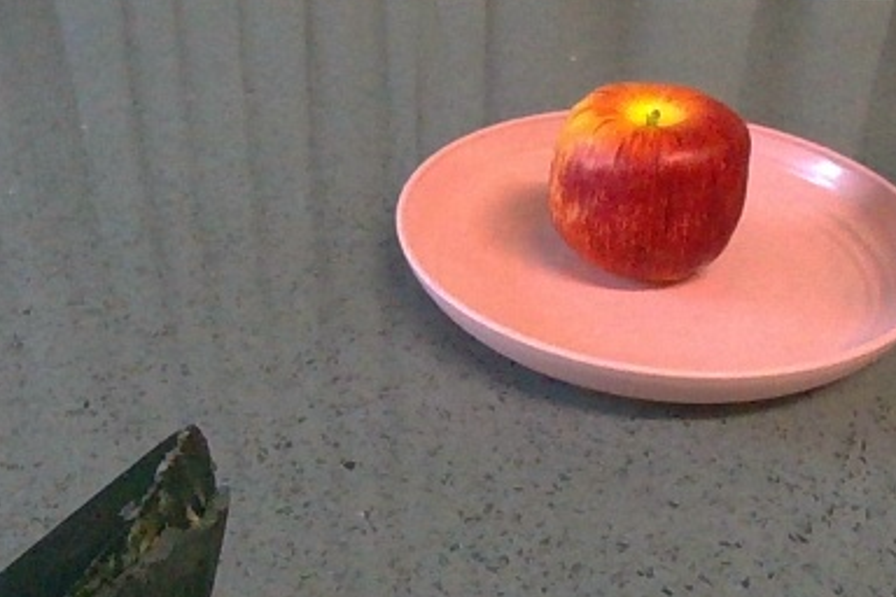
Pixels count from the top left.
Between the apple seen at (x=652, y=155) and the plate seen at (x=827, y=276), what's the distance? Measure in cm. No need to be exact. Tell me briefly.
Best guess: 9 cm.
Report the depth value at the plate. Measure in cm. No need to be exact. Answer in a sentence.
Its depth is about 35 cm.
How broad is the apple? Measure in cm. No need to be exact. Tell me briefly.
Around 7 cm across.
